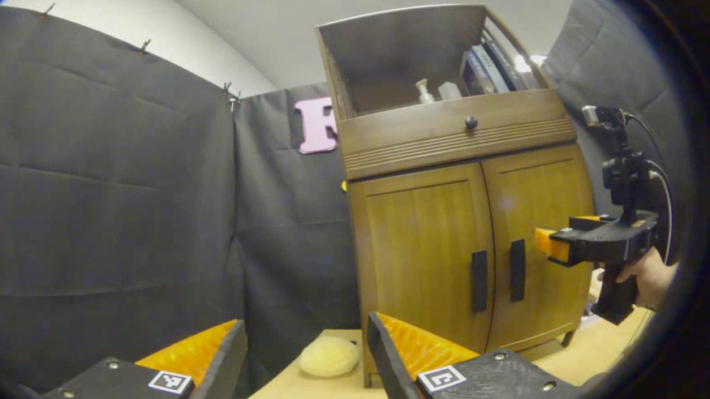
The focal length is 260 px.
Is the spot at (231, 124) at less than 0.8 m from the camera? No
Can you see whether the spot at (243, 192) or the spot at (404, 373) is farther from the camera? spot at (243, 192)
Relative to the camera, is the spot at (128, 92) nearer than the spot at (333, 154)? Yes
Estimate depth: the spot at (330, 220). I need it in metres. Leave out the unit. 1.39
How far off is the spot at (432, 149) from whoever took this picture in metres? Leave out the unit. 0.44
